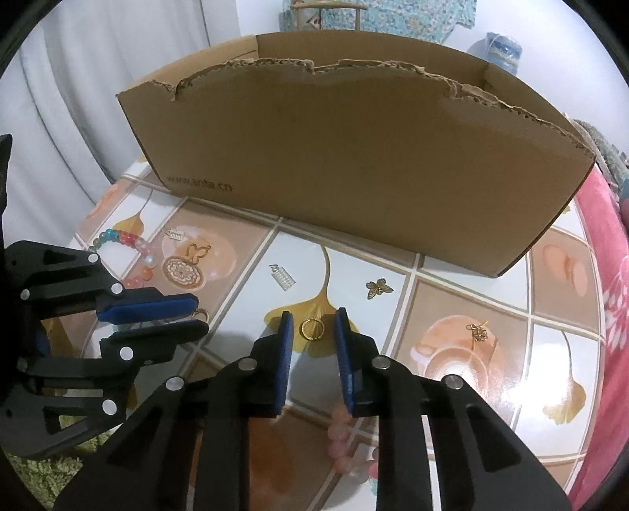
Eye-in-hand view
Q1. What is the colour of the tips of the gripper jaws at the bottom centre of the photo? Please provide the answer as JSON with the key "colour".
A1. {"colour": "blue"}

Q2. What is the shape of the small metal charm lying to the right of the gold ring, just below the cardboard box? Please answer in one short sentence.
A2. It is shaped like a flower with separate petals.

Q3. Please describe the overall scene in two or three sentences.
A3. A large open cardboard box stands on a surface covered with a tile-patterned cloth, with small pieces of jewellery such as beaded strands, charms and a ring spread out in front of it. Black gripper jaws reach in from the bottom and left of the view. A pale curtain hangs on the left, and pink fabric is visible on the right.

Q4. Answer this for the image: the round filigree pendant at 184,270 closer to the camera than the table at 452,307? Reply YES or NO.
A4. NO

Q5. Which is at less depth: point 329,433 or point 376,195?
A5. point 329,433

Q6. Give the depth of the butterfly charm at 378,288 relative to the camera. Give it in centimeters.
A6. 13.9

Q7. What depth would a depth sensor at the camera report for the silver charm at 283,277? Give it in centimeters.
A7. 14.7

